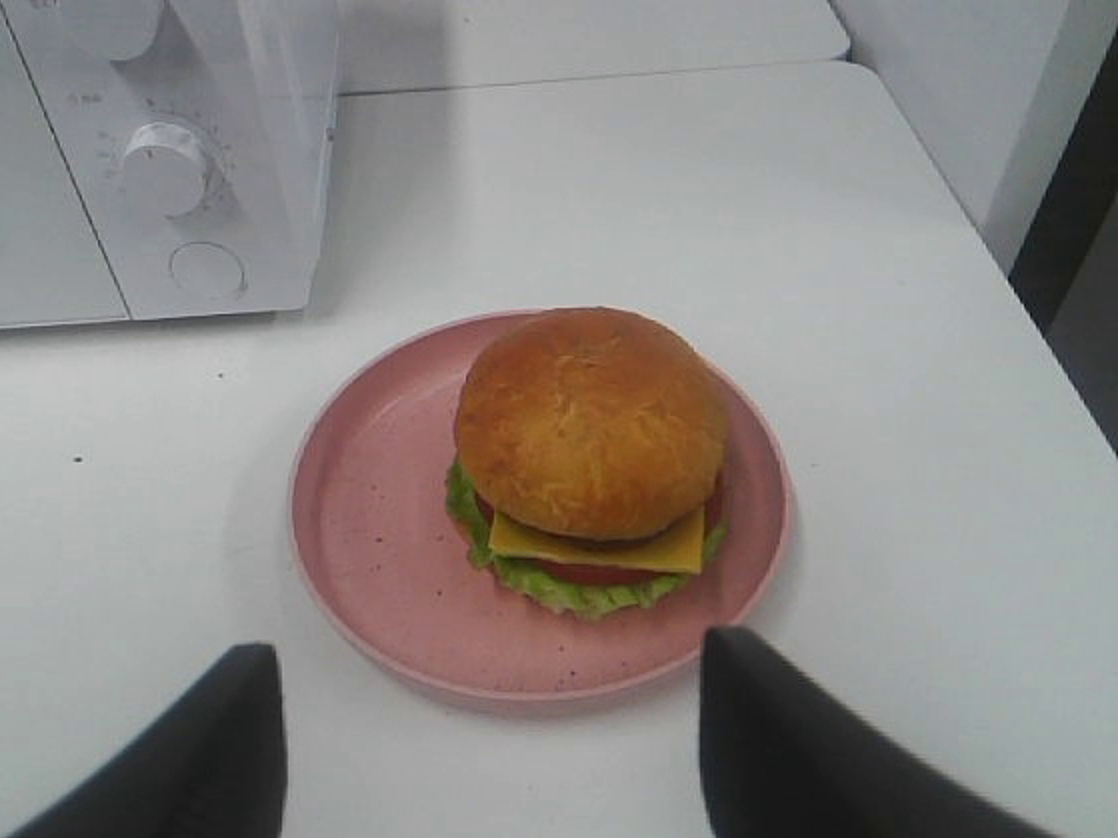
Determine which object is narrower in real life: the round button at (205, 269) or the burger.
the round button
Toward which side of the frame must the round button be moved to get to the plate at (387, 571)? Say left or right.
right
If the plate at (387, 571) were picked up and set down at the burger, which way would it have moved across the image: left or right?
right
In the image, to move the burger to the round button, is the direction down or up?
up
On the screen, which way vertically is the round button from the plate at (387, 571)? Up or down?
up
